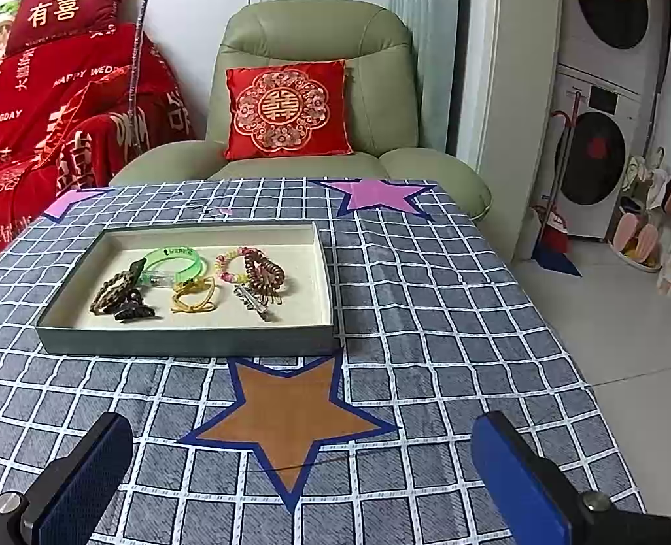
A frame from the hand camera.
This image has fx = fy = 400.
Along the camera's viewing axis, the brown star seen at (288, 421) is 0.29 m out.
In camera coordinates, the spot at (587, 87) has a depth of 1.44 m.
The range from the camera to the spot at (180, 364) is 0.33 m.
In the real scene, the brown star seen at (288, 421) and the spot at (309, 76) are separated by 1.24 m, point to point.
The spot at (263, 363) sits 0.35 m from the camera.
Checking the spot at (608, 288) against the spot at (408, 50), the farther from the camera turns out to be the spot at (608, 288).
